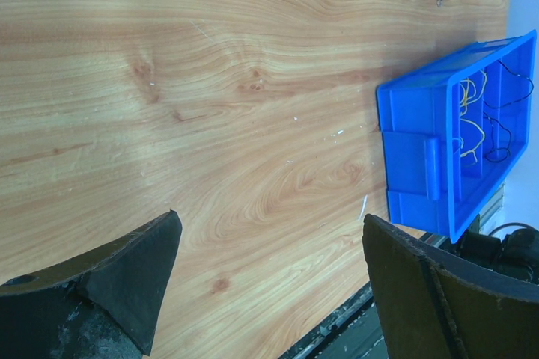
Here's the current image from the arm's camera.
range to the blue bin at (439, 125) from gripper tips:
0.27 metres.
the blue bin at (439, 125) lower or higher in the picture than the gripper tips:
Higher.
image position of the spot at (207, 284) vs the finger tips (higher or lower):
Lower.
